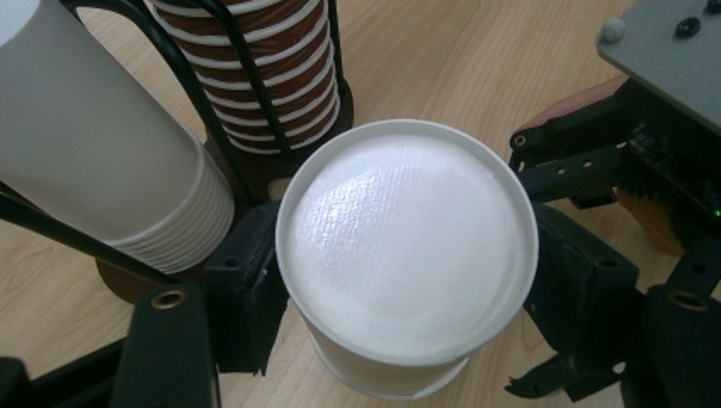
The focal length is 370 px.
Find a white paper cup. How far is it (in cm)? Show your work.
Location: (422, 313)
Edge pixels: (309, 159), (489, 338)
Apparent span = √((489 - 309)² + (338 - 159)²) = 254 px
Real span ≈ 5.3 cm
Distance from the camera = focal length · real span / apparent span = 370 · 5.3 / 254 = 7.7 cm
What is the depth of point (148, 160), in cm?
15.5
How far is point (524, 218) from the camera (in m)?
0.08
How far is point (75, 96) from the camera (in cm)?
12.2
